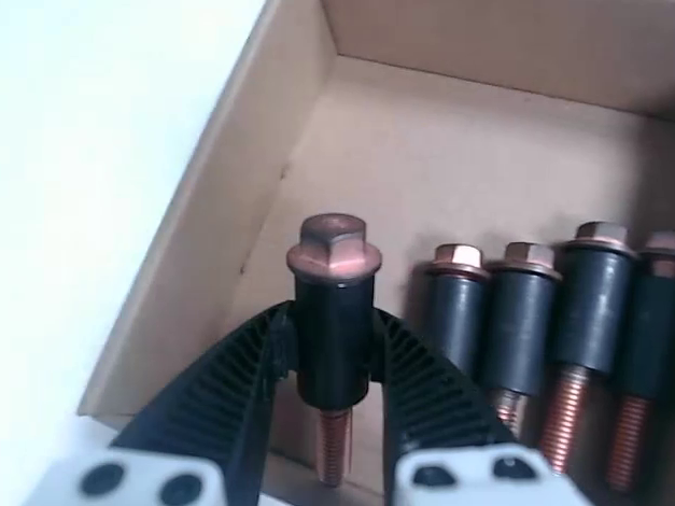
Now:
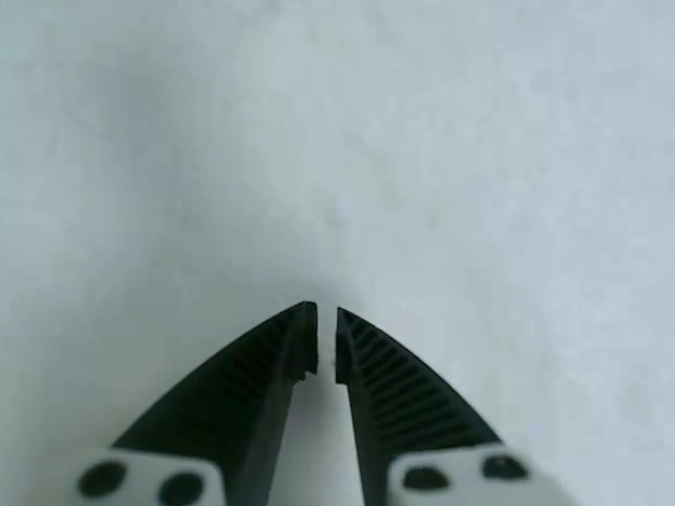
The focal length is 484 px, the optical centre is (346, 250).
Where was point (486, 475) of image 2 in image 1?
on the gripper
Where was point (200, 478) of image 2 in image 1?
on the gripper
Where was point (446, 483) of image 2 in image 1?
on the gripper
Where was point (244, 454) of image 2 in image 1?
on the gripper
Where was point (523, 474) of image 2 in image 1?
on the gripper
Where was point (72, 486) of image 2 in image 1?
on the gripper
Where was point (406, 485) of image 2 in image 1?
on the gripper
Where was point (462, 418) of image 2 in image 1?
on the gripper
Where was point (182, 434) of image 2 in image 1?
on the gripper
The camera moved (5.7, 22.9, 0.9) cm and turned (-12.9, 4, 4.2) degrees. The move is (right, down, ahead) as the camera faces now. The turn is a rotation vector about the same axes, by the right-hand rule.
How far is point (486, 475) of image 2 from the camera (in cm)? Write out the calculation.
Match in image 1: it moves with the camera, so can't triangulate
Estimated depth ~ 7.6 cm
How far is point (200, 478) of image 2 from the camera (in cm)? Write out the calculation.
Match in image 1: it moves with the camera, so can't triangulate
Estimated depth ~ 7.4 cm
